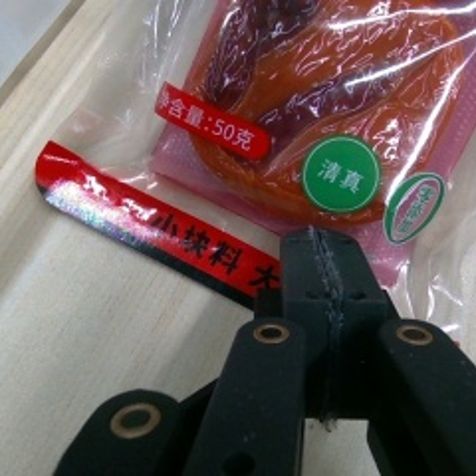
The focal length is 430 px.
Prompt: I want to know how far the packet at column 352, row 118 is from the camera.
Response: Roughly 8.8 centimeters from the viewpoint.

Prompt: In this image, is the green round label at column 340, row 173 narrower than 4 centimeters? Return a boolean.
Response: true

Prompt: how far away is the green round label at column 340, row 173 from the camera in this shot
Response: 8.7 centimeters or so.

